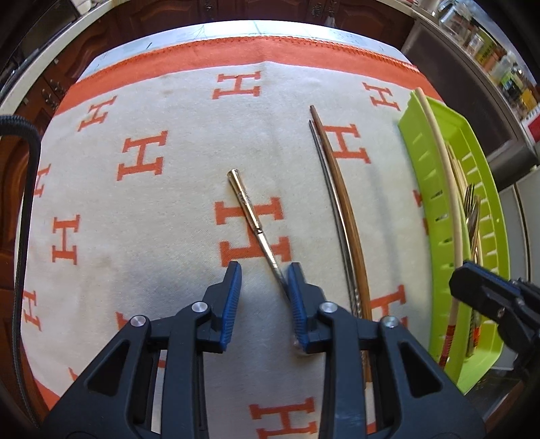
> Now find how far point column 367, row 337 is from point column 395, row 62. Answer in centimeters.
The actual distance between point column 395, row 62 and point column 367, row 337 is close to 41.6 cm.
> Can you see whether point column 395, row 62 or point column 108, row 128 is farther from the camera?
In terms of distance to the camera, between point column 395, row 62 and point column 108, row 128 the larger belongs to point column 395, row 62.
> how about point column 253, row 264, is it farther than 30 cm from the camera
no
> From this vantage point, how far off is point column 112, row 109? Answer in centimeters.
Point column 112, row 109 sits 16.7 cm from the camera.
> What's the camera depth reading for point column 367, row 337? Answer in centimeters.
The range from the camera to point column 367, row 337 is 6.3 cm.
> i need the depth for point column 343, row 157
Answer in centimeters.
Along the camera's viewing axis, point column 343, row 157 is 16.1 cm out.
